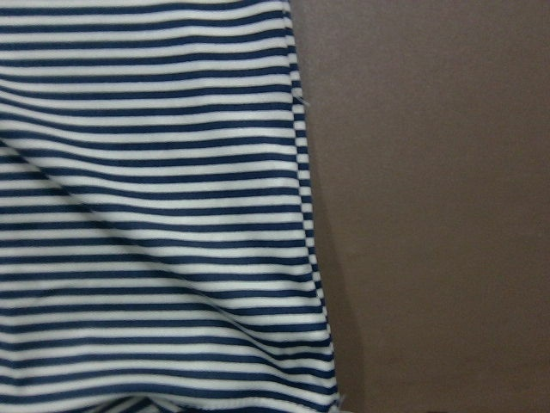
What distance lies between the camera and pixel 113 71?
0.492ft

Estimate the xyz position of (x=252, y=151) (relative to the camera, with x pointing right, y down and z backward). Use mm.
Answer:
(-9, -21, -150)

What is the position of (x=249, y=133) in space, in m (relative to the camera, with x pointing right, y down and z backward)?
(-0.010, -0.027, -0.150)

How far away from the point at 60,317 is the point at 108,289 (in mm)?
20

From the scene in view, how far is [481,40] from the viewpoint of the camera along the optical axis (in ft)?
0.510

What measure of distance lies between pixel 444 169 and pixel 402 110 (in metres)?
0.028

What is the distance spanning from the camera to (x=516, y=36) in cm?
15.6

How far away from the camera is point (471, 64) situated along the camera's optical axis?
15.5 cm

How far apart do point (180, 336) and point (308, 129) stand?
0.302 ft

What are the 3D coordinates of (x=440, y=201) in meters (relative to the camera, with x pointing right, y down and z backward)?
(0.064, -0.001, -0.156)

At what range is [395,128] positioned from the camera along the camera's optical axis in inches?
6.07

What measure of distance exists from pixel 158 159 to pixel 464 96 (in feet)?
0.398

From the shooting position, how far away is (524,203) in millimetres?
158

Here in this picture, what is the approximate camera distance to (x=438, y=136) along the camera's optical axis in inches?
6.12

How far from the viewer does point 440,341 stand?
0.514 ft

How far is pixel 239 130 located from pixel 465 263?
103mm

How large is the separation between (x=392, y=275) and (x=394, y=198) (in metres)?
0.030

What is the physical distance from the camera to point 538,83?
157mm
